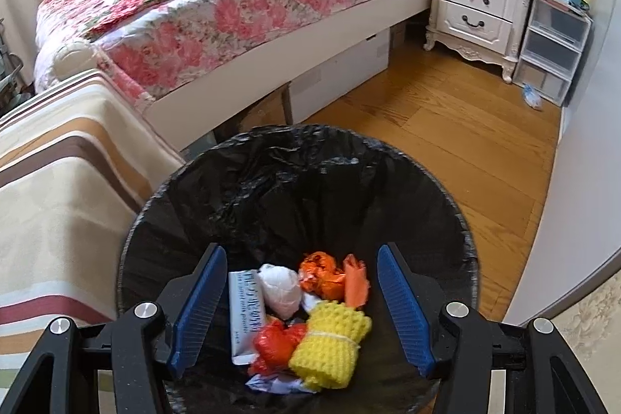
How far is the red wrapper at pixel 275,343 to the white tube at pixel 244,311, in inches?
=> Around 1.7 in, point to point.
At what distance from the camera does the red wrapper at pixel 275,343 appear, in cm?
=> Roughly 22.5 cm from the viewpoint.
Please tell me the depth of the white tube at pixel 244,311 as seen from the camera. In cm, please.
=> That's 25.4 cm.
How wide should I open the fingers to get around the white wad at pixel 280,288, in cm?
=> 3.6 cm, roughly.
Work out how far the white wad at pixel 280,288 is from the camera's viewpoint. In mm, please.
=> It's 275 mm away.
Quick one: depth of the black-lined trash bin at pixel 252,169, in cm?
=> I'd estimate 28.7 cm.
